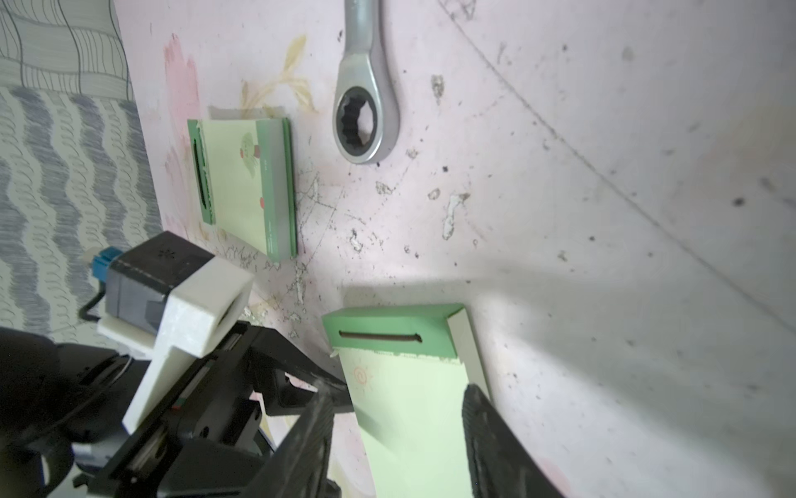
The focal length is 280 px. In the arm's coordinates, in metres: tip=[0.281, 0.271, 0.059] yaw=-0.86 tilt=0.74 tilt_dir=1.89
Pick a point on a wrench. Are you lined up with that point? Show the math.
Wrench: at (363, 76)
Spot straight below the gripper: (442, 361)
Offset right in the image ≈ -0.044 m
Offset up in the image ≈ 0.110 m
Image right, in the arm's axes = (cos(yaw), sin(yaw)) = (cos(-0.86), sin(-0.86)) = (0.652, -0.758)
Image up, in the arm's axes = (-sin(yaw), cos(yaw)) = (0.758, 0.652)
Move = offset right · image right + offset up · image up = -0.044 · (0.652, -0.758) + 0.110 · (0.758, 0.652) = (0.055, 0.105) m
Target = tip + move = (0.281, 0.271) + (0.055, 0.105) = (0.336, 0.376) m
Distance to move = √(0.055² + 0.105²) = 0.119 m
Lined up (within 0.02 m)? 0.119 ≥ 0.02, so no
